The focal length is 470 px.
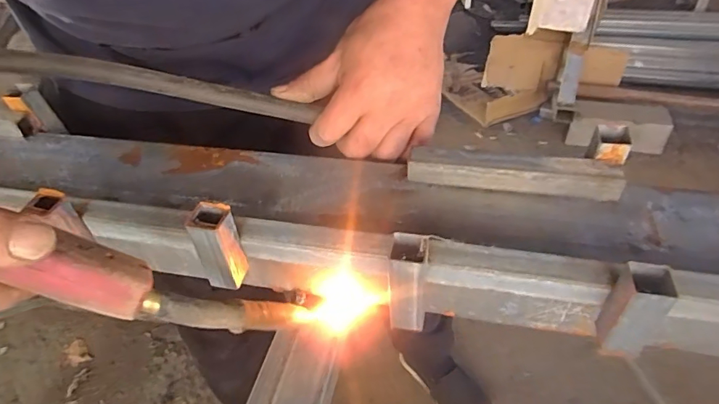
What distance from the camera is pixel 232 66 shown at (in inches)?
18.40

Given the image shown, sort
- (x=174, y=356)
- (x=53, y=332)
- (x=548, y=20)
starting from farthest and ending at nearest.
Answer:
(x=548, y=20) → (x=53, y=332) → (x=174, y=356)

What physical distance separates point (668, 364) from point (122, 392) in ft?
3.977

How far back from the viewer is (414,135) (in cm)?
37.0

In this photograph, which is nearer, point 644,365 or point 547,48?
point 644,365

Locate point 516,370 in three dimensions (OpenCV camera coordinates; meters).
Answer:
(0.339, 0.365, 1.006)

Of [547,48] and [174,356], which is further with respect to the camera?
[547,48]

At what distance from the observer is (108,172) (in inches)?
14.46

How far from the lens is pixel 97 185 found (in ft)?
1.166

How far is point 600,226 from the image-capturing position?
0.300 meters

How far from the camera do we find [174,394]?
1.019 metres

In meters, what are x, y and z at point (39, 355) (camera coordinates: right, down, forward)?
(-0.794, 0.382, 1.155)

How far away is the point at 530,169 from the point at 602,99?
1.560 m

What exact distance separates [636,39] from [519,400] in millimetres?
1913

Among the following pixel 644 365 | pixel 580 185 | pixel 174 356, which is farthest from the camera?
pixel 174 356

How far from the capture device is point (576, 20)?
4.916 ft

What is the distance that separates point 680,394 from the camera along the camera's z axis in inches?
37.86

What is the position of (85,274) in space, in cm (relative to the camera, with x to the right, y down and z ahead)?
(-13.1, 3.5, 22.2)

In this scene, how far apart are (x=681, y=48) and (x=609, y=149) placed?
227.8 cm

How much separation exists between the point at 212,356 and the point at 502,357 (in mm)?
634

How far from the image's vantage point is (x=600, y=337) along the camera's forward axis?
26.0 centimetres

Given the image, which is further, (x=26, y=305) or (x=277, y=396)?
(x=26, y=305)

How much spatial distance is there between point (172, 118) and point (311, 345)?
29.4cm
